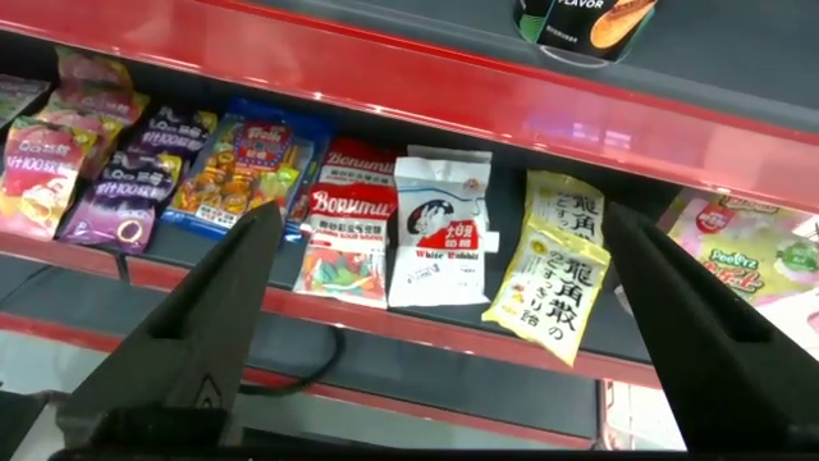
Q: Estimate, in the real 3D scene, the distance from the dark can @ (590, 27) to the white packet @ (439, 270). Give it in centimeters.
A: That's roughly 41.6 cm.
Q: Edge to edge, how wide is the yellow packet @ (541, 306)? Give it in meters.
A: About 0.129 m.
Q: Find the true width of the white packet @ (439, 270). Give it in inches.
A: About 4.9 in across.
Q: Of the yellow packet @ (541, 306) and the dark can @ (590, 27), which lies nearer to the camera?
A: It's the dark can.
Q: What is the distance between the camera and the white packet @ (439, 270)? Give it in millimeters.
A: Maybe 585 mm.
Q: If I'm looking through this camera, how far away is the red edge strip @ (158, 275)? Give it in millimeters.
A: 575 mm, roughly.
